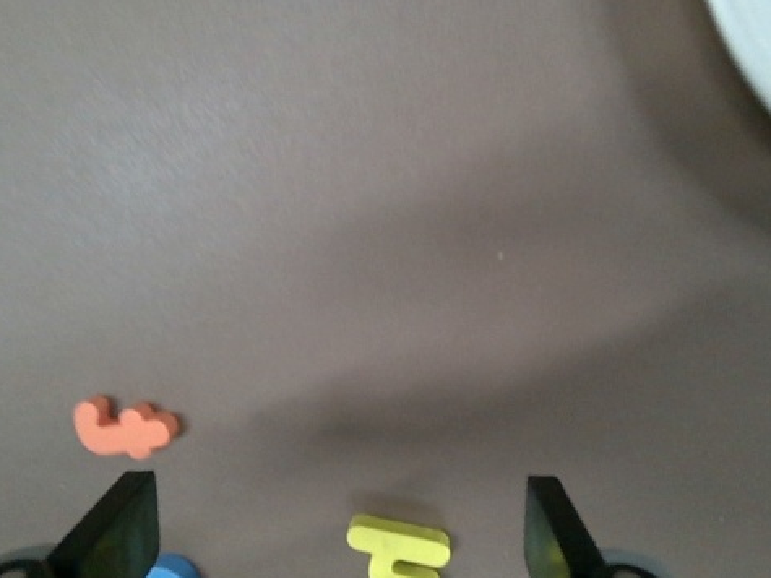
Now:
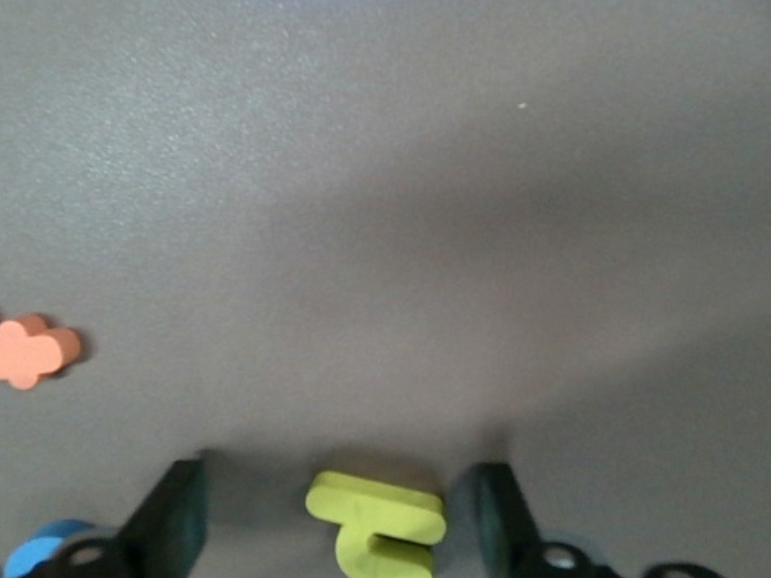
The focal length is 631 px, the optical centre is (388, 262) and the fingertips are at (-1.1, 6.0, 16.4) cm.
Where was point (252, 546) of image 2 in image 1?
[306, 571]
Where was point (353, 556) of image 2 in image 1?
[381, 576]
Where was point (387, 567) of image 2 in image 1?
out of view
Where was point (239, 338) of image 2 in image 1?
[292, 403]
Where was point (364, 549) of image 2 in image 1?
[389, 572]
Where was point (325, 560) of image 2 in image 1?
out of view
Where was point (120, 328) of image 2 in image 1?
[208, 411]
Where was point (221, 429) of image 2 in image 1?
[284, 481]
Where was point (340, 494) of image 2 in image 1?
[372, 531]
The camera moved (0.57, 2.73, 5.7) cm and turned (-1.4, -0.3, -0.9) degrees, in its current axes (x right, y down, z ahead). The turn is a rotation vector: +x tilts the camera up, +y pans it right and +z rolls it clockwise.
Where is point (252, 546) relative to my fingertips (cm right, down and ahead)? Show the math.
In image 1: (306, 571)
Lens distortion: small
With the camera's turn undone = (306, 571) rotated by (1.4, 0.3, 0.9) degrees = (306, 551)
Parallax in x = 306 - 252 = 54 px
Pixels from centre = 306 - 388 = -82 px
Depth = (focal length * move right - pixels from centre * move ahead) / parallax = (631 * 0.57 - (-82) * 5.7) / 54 = (359.67 - (-467.4)) / 54 = 827.07 / 54 = 15.3 cm
Right of the camera = (x - centre x) * depth / focal length = (252 - 388) * 15.3 / 631 = -3.3 cm
Down from the camera = (y - centre y) * depth / focal length = (546 - 262) * 15.3 / 631 = 6.9 cm
From the fingertips = (right, down, depth) - fingertips = (-3.3, 6.9, 15.3) - (-1.1, 6.0, 16.4) = (-2.2, 0.9, -1.1) cm
Is that point where the fingertips would close? maybe
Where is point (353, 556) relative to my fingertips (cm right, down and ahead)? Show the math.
In image 1: (381, 576)
Lens distortion: small
With the camera's turn undone = (381, 576) rotated by (1.4, 0.3, 0.9) degrees = (380, 557)
Parallax in x = 380 - 353 = 27 px
Pixels from centre = 380 - 388 = -8 px
Depth = (focal length * move right - pixels from centre * move ahead) / parallax = (631 * 0.57 - (-8) * 5.7) / 27 = (359.67 - (-45.6)) / 27 = 405.27 / 27 = 15.0 cm
Right of the camera = (x - centre x) * depth / focal length = (353 - 388) * 15.0 / 631 = -0.8 cm
Down from the camera = (y - centre y) * depth / focal length = (556 - 262) * 15.0 / 631 = 7.0 cm
From the fingertips = (right, down, depth) - fingertips = (-0.8, 7.0, 15.0) - (-1.1, 6.0, 16.4) = (0.3, 1.0, -1.4) cm
Is that point where the fingertips would close? yes
